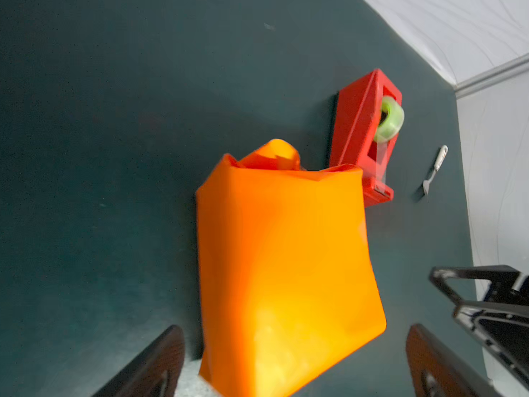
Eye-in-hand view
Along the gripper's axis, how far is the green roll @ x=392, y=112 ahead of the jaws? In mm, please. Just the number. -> 229
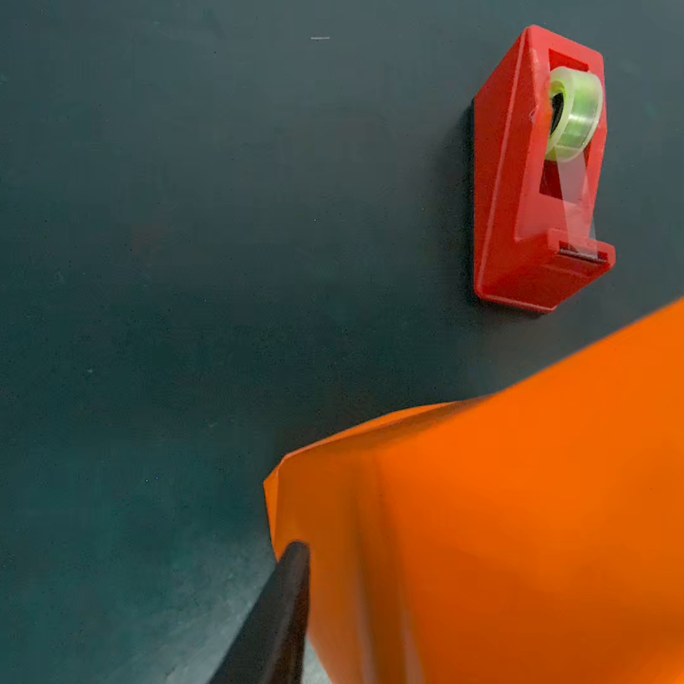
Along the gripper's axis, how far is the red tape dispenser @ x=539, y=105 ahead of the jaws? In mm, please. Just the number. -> 213
